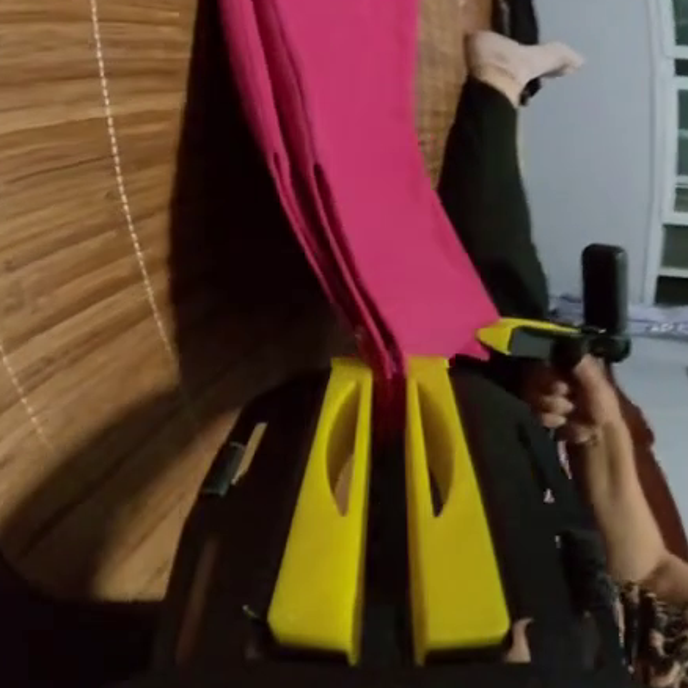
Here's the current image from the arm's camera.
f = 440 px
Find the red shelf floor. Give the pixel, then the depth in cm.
no red shelf floor in this image
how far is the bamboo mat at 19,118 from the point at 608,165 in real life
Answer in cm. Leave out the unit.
247.8
